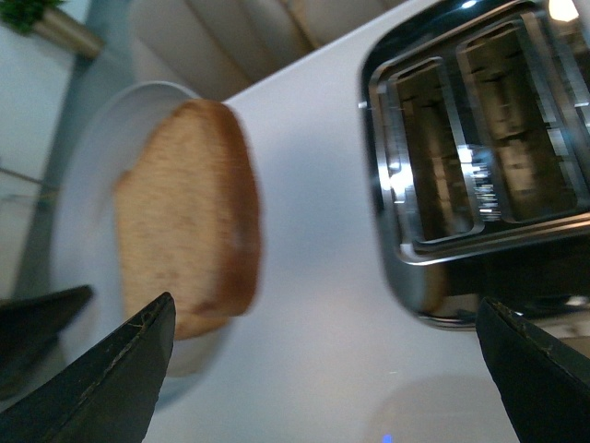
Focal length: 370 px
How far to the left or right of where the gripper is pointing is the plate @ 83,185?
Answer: 6.9 inches to the left.
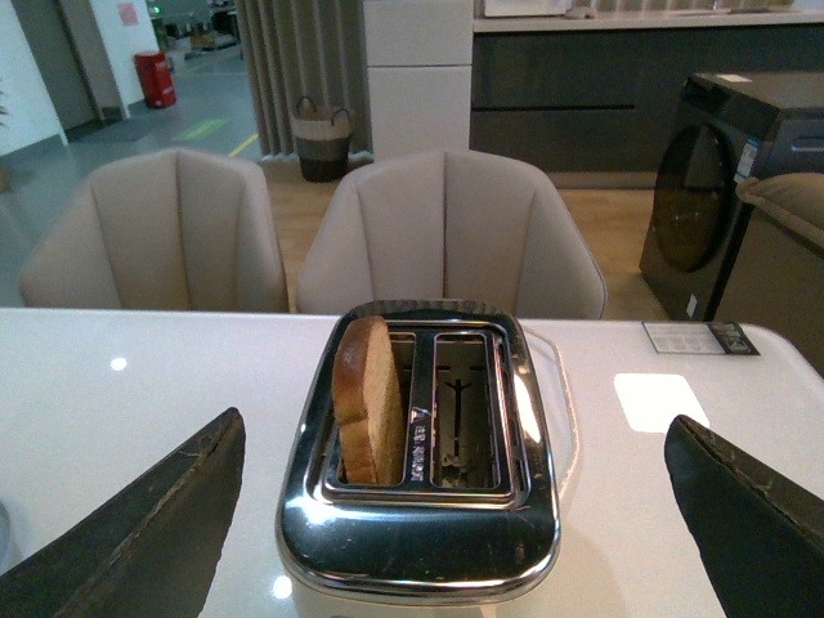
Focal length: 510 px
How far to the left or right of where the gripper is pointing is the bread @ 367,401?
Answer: 1.3 inches to the left.
